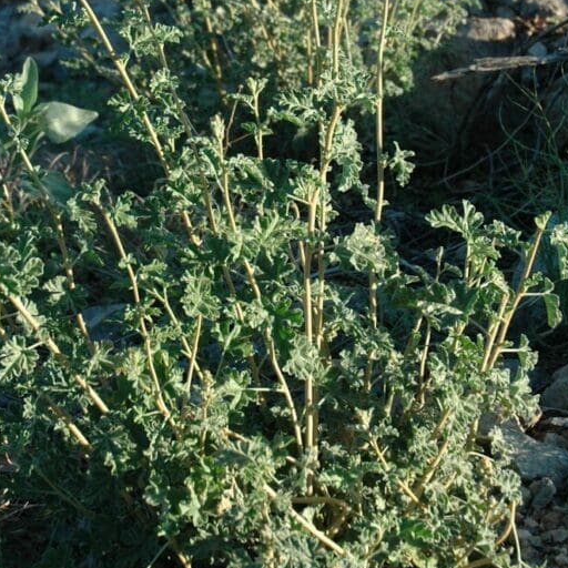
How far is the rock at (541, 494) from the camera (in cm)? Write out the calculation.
Opposite edges: (543, 477), (543, 510)
Physical size ≈ 7.2 cm
Apparent size = 510 − 477 = 33 px
Focal length ≈ 1280 px
Distance = focal length × physical size ÷ apparent size = 1280 × 7.2 ÷ 33 = 279.3 cm
